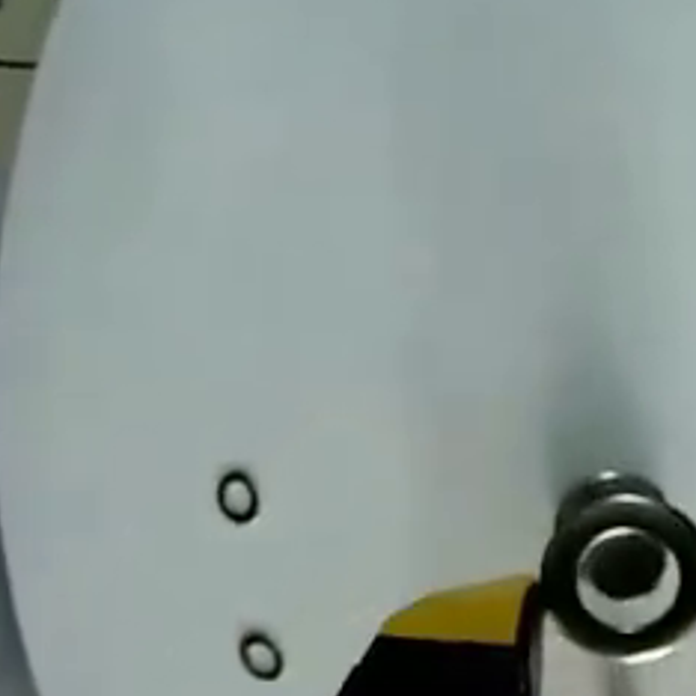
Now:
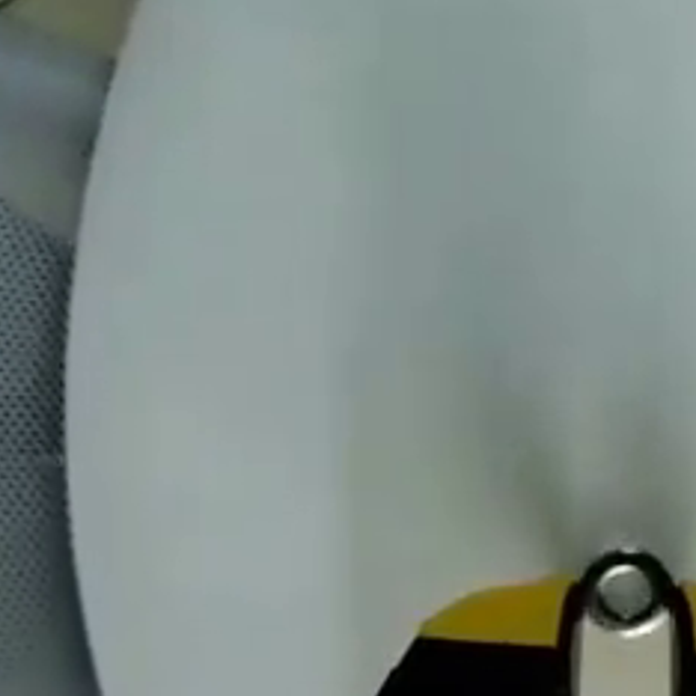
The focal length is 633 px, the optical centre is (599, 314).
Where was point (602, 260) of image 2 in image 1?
[240, 317]
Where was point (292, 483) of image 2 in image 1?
[107, 447]
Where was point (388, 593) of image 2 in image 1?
[149, 508]
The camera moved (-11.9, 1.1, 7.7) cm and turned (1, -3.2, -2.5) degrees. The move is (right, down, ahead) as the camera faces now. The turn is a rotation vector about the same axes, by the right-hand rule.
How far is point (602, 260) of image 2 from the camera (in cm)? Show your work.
Same point in image 1: (240, 317)
Lens distortion: too large to triangulate
Depth ≈ 13.4 cm
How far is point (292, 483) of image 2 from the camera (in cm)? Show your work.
Same point in image 1: (107, 447)
Lens distortion: too large to triangulate
Depth ≈ 12.5 cm
